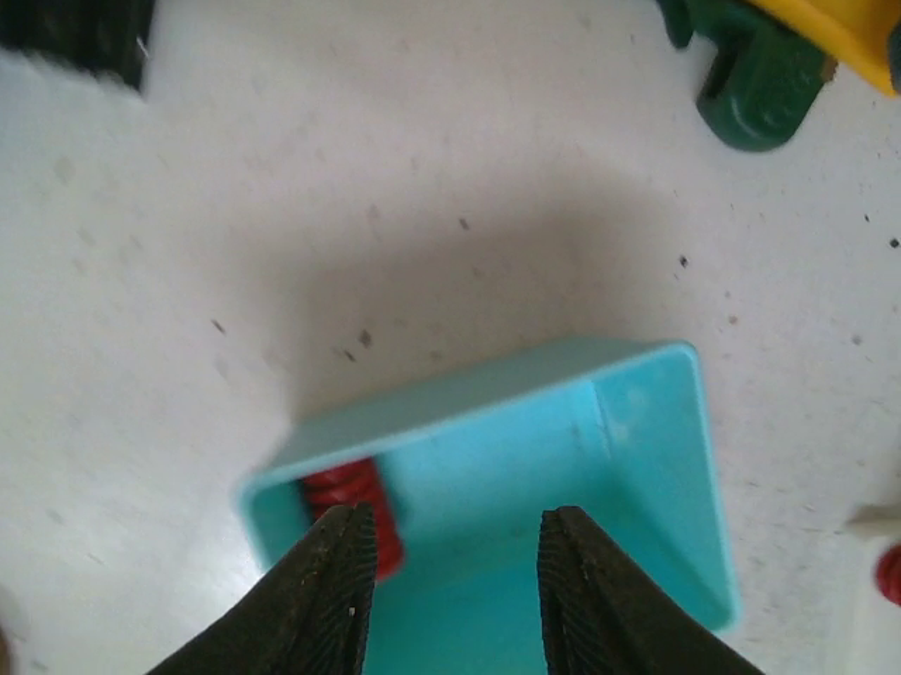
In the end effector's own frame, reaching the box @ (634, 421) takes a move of 6.8 cm to the right, 5.2 cm down and 11.5 cm forward.
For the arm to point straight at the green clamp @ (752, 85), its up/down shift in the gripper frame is 7.2 cm up.
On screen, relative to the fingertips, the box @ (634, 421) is higher.
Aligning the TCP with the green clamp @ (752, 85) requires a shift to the right.
